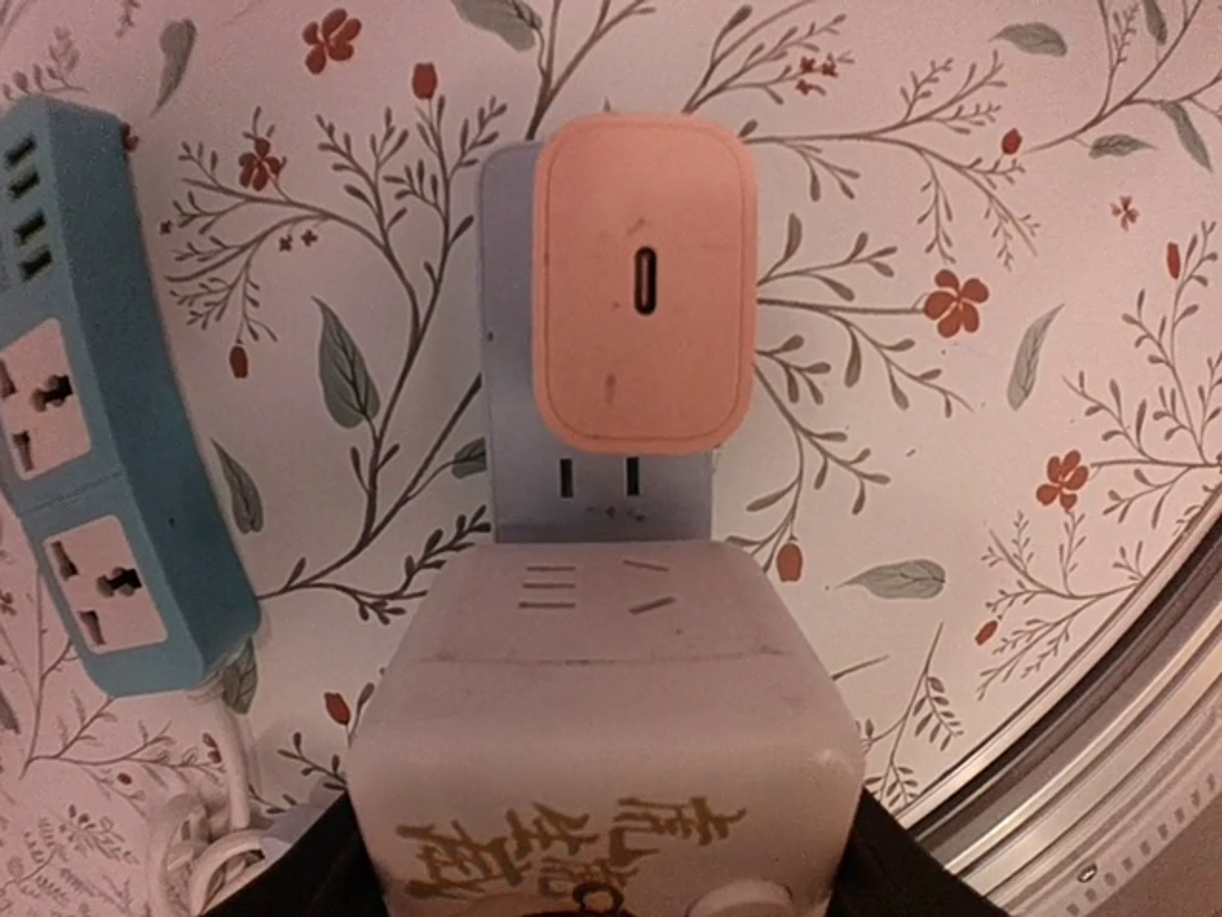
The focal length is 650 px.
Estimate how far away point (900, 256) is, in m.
0.14
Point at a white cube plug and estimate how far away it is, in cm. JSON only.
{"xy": [602, 767], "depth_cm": 5.9}
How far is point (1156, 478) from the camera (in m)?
0.15
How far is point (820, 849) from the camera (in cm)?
6.3
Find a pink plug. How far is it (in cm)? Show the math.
Location: (642, 306)
Endpoints: (644, 117), (644, 453)
Size in pixels = 453 − 117 = 336 px
True size ≈ 4.2 cm
Depth = focal length × true size ÷ size in pixels = 650 × 4.2 ÷ 336 = 8.1 cm
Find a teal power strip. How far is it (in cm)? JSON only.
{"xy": [96, 476], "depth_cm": 12.2}
